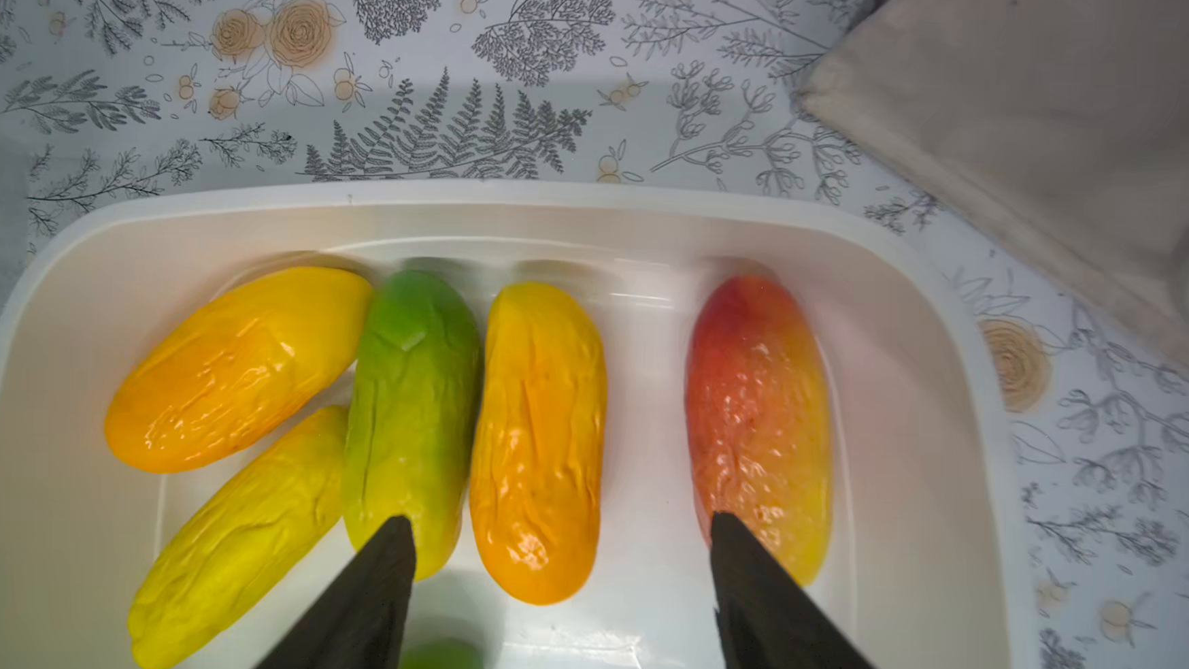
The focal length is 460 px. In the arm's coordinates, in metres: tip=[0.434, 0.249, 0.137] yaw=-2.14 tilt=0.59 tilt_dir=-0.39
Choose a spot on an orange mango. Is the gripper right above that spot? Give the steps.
Orange mango: at (537, 452)
Going straight down, the gripper lands at: (582, 448)
Offset right in the picture ≈ -0.016 m
Offset up in the picture ≈ -0.001 m
Picture right, in the arm's axes = (cos(yaw), sin(yaw)) = (cos(-2.14), sin(-2.14)) = (-0.539, -0.842)
Picture up, in the arm's axes = (-sin(yaw), cos(yaw)) = (0.842, -0.539)
Move = offset right · picture right + offset up · picture up = -0.016 · (-0.539, -0.842) + (-0.001) · (0.842, -0.539) = (0.008, 0.014) m
Goal = tip + move = (0.434, 0.249) + (0.008, 0.014) = (0.442, 0.263) m
Distance to move = √(0.008² + 0.014²) = 0.016 m
Lined up (within 0.02 m)? 0.016 < 0.02, so yes
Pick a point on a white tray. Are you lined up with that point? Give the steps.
White tray: at (66, 520)
Going straight down, the gripper lands at: (582, 448)
Offset right in the picture ≈ -0.221 m
Offset up in the picture ≈ -0.036 m
Picture right, in the arm's axes = (cos(yaw), sin(yaw)) = (cos(-2.14), sin(-2.14)) = (-0.539, -0.842)
Picture up, in the arm's axes = (-sin(yaw), cos(yaw)) = (0.842, -0.539)
Move = offset right · picture right + offset up · picture up = -0.221 · (-0.539, -0.842) + (-0.036) · (0.842, -0.539) = (0.089, 0.205) m
Goal = tip + move = (0.434, 0.249) + (0.089, 0.205) = (0.523, 0.454) m
Distance to move = √(0.089² + 0.205²) = 0.223 m
Lined up (within 0.02 m)? 0.223 ≥ 0.02, so no
